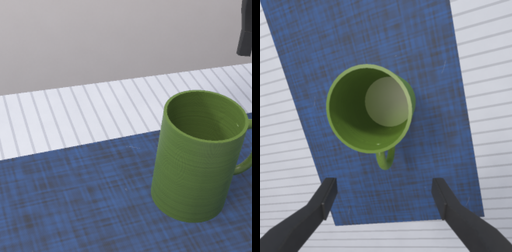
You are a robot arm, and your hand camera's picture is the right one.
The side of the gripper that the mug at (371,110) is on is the left.
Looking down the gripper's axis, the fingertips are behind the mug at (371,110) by 15.3 cm.
